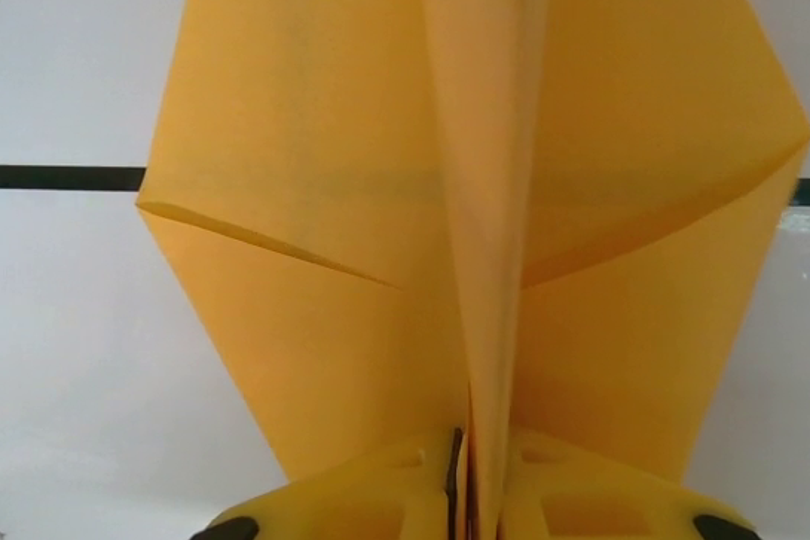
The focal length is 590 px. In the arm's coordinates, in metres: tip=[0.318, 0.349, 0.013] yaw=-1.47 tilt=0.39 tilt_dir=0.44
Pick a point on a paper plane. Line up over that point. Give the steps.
Paper plane: at (327, 220)
Where the gripper would land: (473, 456)
Gap right in the image ≈ -0.021 m
Gap up in the image ≈ 0.037 m
Image right, in the arm's axes = (cos(yaw), sin(yaw)) = (cos(-1.47), sin(-1.47)) = (0.101, -0.995)
Image up, in the arm's axes = (-sin(yaw), cos(yaw)) = (0.995, 0.101)
Move = gap right × image right + gap up × image up = -0.021 × (0.101, -0.995) + 0.037 × (0.995, 0.101) = (0.035, 0.025) m
New position = tip + move = (0.318, 0.349) + (0.035, 0.025) = (0.353, 0.374) m
Distance to move = √(0.035² + 0.025²) = 0.043 m
Lined up before the move (within 0.02 m)? 0.043 ≥ 0.02, so no
